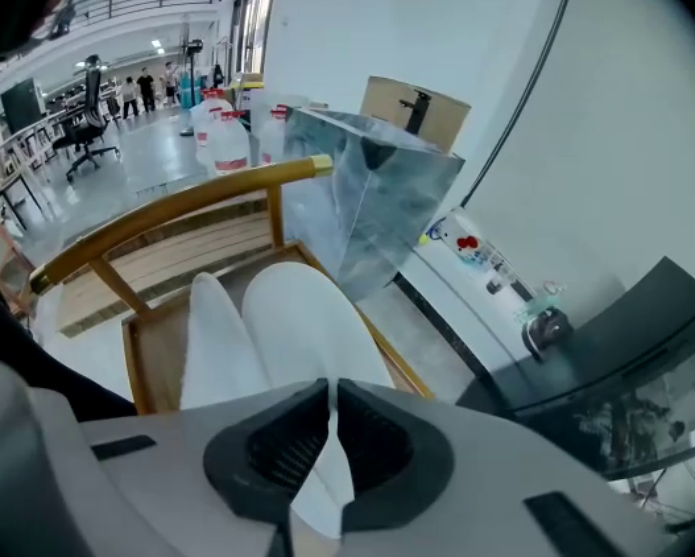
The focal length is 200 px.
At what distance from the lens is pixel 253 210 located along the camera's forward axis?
123.8cm

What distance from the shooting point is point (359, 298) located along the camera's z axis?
1111mm

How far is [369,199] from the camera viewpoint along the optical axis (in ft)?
1.702

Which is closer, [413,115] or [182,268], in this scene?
[413,115]

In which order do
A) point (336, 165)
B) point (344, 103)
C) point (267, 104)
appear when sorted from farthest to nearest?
point (267, 104), point (344, 103), point (336, 165)

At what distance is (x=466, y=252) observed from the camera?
2.941 ft

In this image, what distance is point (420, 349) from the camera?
1.028 meters

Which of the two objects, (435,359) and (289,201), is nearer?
(289,201)

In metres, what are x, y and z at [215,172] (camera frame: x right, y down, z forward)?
(-0.802, -0.665, 0.993)

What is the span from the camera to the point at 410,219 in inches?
30.12

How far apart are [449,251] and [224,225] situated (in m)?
1.338

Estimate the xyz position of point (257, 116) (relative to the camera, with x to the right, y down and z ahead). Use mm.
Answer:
(-884, -1661, 1585)

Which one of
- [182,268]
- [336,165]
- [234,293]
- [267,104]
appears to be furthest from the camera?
[267,104]

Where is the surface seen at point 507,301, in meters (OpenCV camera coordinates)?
(0.783, 0.108, 0.833)

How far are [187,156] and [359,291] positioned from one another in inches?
76.33

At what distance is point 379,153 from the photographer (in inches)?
16.18

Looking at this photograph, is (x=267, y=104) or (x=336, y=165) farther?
(x=267, y=104)

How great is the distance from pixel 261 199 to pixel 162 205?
1.230 m

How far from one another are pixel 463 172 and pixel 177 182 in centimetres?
173.7

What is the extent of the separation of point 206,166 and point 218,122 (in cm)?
55.5

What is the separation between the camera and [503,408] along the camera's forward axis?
545 millimetres

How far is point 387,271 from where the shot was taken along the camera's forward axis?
1044 millimetres

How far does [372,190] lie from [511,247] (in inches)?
32.19
